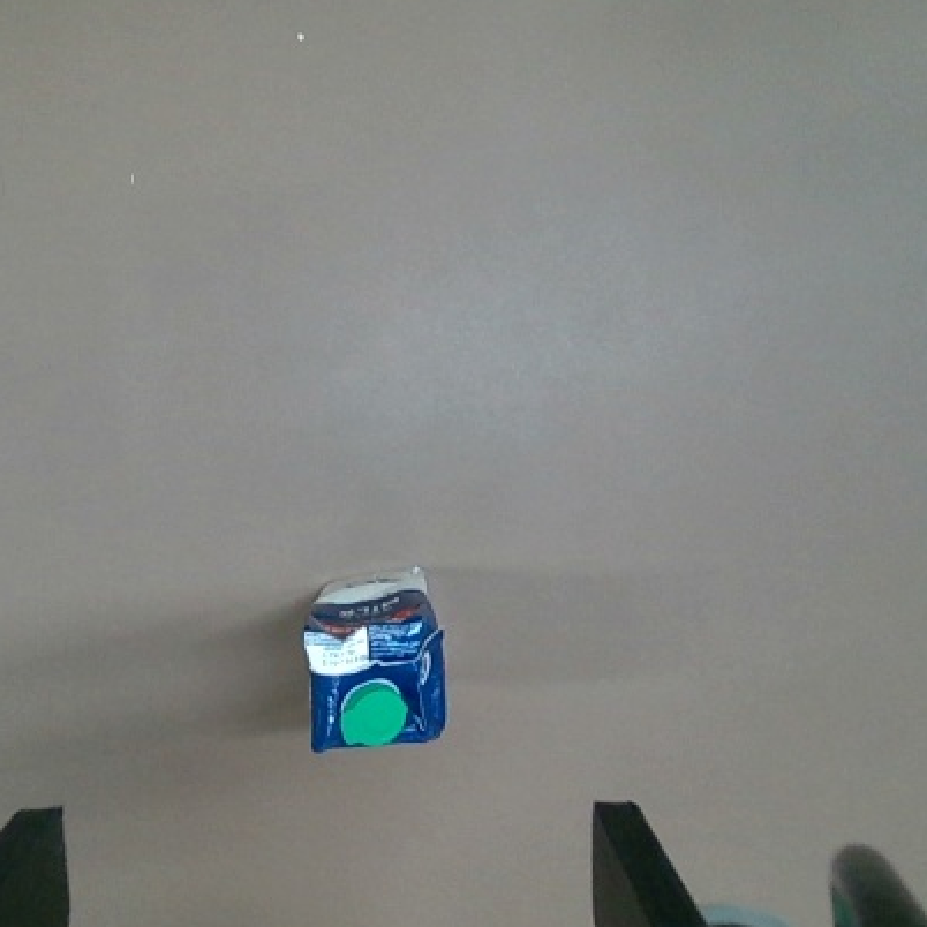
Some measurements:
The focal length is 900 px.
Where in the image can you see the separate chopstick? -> separate chopstick not found
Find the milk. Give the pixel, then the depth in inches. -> (379,690), 18 inches
